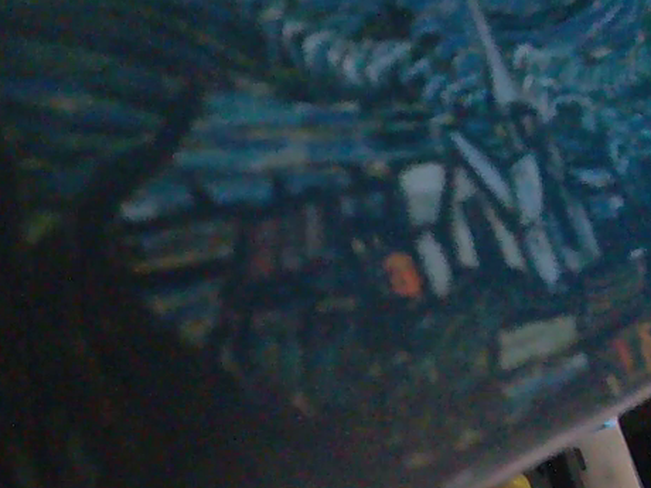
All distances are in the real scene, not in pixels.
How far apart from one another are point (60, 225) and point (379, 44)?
39 millimetres

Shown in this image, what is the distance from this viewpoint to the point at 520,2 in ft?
0.24

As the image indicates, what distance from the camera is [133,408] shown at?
0.04m

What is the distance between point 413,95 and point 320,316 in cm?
2.7

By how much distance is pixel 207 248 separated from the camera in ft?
0.16

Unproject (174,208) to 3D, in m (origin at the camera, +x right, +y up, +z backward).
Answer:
(-0.014, 0.003, -0.049)

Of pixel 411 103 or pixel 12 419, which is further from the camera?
pixel 411 103

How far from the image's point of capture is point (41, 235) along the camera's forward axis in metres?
0.04

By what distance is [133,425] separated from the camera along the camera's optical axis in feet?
0.14

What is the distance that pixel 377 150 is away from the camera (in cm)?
5.9

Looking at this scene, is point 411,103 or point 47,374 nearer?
point 47,374

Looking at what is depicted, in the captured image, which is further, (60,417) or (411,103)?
(411,103)

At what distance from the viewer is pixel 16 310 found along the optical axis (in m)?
0.04

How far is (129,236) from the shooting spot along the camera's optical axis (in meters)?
0.05

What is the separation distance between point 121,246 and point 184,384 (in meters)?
0.01

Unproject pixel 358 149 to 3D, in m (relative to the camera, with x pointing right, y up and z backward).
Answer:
(0.003, 0.010, -0.058)

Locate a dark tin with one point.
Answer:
[418,215]
